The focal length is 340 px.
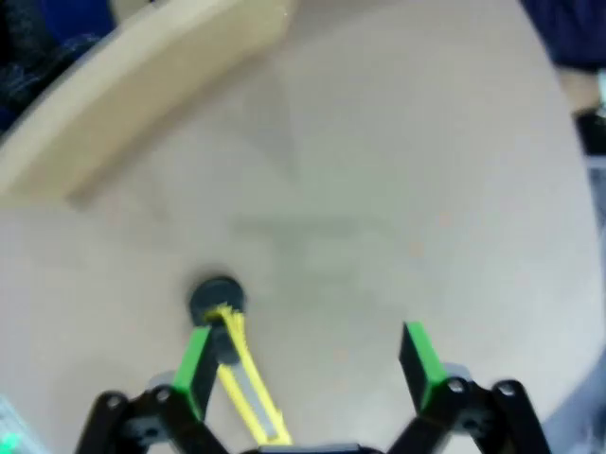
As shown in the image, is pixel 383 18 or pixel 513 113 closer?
pixel 383 18

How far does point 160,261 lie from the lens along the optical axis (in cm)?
20.4

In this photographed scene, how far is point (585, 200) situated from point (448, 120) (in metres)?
0.209

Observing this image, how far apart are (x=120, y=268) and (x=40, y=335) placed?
9.1cm

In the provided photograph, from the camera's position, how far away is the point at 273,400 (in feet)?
0.757

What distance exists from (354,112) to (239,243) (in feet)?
0.378

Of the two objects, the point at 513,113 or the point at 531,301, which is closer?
the point at 513,113

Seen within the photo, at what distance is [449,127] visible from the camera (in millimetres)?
235

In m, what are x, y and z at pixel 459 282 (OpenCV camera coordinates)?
(0.124, 0.039, 0.252)

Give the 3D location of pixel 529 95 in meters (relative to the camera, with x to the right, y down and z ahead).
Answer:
(0.208, -0.127, 0.250)

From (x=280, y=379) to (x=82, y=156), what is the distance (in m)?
0.194

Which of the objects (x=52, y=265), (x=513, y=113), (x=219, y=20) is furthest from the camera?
(x=513, y=113)

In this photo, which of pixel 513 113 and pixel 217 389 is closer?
pixel 217 389

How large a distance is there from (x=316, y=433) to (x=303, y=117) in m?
0.237

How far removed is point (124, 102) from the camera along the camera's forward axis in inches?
5.43

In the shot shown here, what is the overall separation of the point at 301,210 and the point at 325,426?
0.171 m

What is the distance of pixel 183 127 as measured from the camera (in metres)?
0.197

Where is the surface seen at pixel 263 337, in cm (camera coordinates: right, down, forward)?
(-2.7, 7.1, 22.4)

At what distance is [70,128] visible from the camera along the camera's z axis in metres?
0.116

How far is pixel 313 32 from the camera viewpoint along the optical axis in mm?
206

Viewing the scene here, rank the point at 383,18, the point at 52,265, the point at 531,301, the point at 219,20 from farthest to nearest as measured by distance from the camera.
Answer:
1. the point at 531,301
2. the point at 383,18
3. the point at 52,265
4. the point at 219,20

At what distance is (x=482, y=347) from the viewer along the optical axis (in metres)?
0.268

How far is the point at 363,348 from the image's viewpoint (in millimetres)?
241
